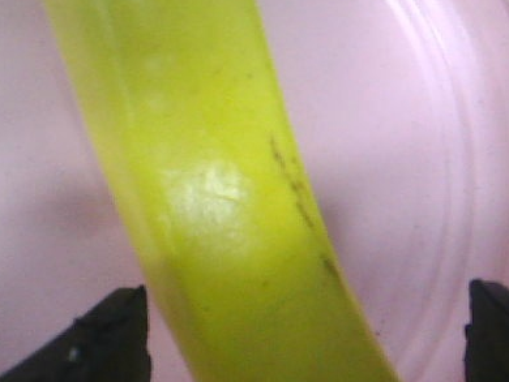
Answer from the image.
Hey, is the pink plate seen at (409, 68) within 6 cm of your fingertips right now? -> no
